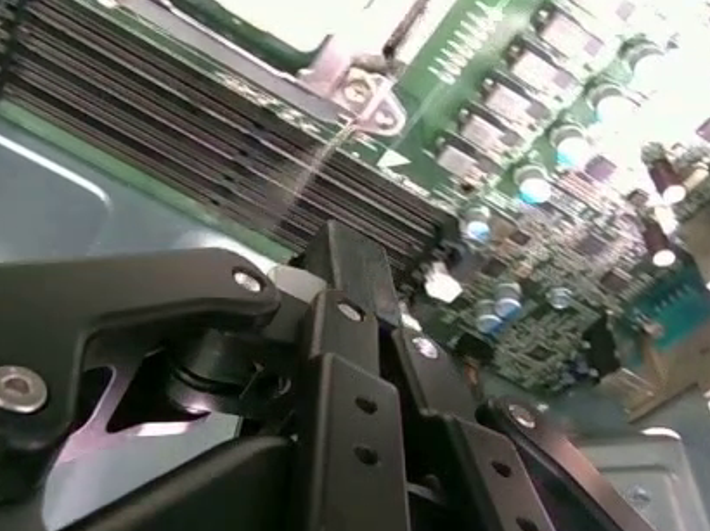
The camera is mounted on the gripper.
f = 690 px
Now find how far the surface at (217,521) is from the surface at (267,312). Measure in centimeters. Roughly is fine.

4 cm

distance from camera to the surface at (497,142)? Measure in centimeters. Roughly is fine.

20 cm

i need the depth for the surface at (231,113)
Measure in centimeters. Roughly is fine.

20 cm

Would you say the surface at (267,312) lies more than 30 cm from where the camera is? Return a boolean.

False

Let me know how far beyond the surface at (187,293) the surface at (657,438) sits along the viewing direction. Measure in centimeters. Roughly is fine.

11 cm

